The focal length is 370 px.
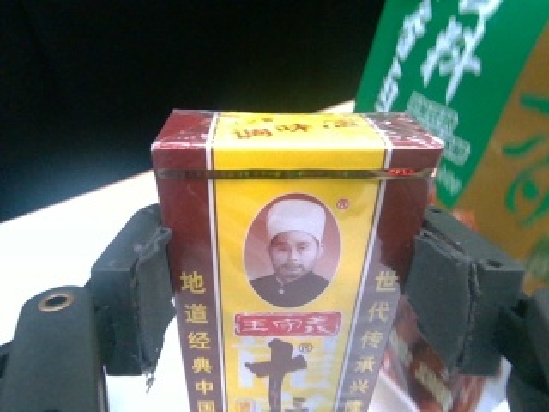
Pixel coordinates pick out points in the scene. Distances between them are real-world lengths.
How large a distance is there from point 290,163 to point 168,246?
3.4cm

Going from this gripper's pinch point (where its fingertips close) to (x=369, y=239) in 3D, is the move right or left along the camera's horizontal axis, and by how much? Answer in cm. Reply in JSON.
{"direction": "right", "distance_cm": 1.9}

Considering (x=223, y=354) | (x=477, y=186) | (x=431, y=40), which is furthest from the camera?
(x=431, y=40)

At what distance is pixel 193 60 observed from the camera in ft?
3.600

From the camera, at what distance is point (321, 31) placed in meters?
1.283

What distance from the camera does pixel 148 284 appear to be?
7.3cm

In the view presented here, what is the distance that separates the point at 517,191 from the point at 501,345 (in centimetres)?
6.3

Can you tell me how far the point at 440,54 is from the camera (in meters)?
0.144

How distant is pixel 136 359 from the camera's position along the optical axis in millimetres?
70

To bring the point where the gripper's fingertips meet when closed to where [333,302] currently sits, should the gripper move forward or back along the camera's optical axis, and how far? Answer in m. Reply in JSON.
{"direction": "back", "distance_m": 0.018}

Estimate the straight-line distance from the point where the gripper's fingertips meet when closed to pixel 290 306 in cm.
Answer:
2.6

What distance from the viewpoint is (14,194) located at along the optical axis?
102.9cm

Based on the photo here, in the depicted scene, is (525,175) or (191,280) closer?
(191,280)

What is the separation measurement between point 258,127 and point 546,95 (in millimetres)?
83

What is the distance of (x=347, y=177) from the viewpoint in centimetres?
8.0

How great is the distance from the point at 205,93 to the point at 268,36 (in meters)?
0.272

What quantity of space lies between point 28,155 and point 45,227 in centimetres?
84.9

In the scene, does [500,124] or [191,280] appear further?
[500,124]

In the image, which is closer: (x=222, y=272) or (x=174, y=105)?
(x=222, y=272)

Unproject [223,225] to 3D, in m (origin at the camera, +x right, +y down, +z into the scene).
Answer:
(-0.011, 0.004, 0.083)

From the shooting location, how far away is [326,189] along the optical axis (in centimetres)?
8.1

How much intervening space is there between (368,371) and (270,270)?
1.90 inches

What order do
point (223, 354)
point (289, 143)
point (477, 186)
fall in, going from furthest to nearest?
1. point (477, 186)
2. point (223, 354)
3. point (289, 143)

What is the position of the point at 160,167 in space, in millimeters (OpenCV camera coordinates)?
(-24, -8, 76)

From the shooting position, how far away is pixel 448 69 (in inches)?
5.49

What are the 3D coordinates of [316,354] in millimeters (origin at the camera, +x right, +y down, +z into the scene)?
(12, 41, 104)

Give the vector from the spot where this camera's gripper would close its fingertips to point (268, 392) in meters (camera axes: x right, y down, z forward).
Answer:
(-0.004, 0.051, 0.002)
